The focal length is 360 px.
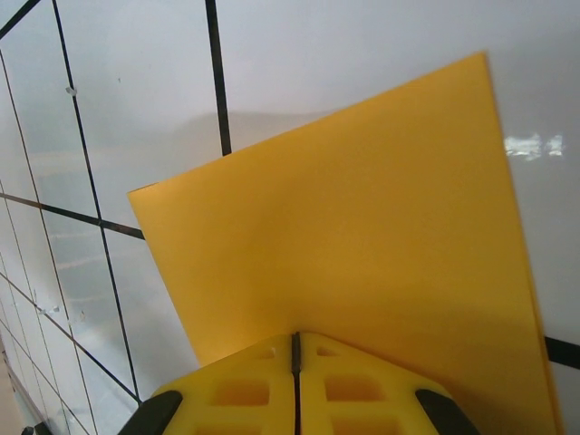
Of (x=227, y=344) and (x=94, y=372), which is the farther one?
(x=94, y=372)

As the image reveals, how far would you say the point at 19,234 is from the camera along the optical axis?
29.6 centimetres

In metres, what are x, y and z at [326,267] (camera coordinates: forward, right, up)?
(0.081, 0.008, -0.011)

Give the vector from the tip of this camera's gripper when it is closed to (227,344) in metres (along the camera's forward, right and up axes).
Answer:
(0.022, -0.022, -0.005)

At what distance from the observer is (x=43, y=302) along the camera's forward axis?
29.8 cm

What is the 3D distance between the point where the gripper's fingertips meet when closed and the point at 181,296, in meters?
0.05

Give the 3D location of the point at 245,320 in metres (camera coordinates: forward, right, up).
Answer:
(0.105, -0.013, -0.029)

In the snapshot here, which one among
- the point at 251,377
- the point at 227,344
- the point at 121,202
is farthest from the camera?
the point at 121,202

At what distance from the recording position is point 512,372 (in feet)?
0.20

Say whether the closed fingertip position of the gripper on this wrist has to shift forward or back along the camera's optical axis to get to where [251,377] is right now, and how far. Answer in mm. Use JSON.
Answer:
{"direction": "back", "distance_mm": 23}

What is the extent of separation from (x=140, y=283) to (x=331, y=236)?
0.356 ft

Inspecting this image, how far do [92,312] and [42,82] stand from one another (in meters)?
0.13

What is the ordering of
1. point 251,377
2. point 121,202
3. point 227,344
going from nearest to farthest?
1. point 251,377
2. point 227,344
3. point 121,202

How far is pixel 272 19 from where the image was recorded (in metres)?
0.08

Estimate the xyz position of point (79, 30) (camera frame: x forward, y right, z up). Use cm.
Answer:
(13.6, -8.1, 7.3)

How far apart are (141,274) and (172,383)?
0.306 ft

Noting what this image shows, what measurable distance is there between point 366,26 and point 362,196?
3.1cm

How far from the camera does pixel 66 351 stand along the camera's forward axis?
0.926ft

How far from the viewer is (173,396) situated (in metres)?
0.06

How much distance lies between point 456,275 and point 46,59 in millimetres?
194

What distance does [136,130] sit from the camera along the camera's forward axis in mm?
125

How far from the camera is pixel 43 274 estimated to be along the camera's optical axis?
271mm

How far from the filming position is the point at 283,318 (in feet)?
0.31

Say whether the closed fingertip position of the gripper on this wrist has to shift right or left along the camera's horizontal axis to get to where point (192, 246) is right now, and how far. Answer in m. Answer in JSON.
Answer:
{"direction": "left", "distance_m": 0.032}

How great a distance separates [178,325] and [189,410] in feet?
0.28

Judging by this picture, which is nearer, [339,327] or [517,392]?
[517,392]
